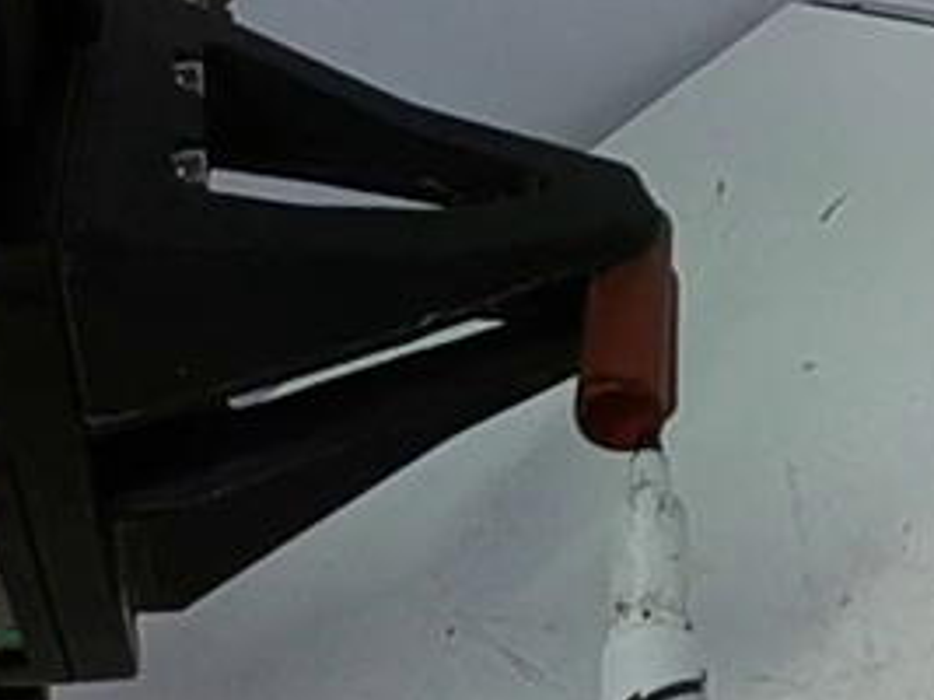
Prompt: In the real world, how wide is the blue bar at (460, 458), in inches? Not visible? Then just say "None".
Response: None

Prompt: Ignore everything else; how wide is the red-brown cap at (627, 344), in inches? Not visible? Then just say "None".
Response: 0.5 inches

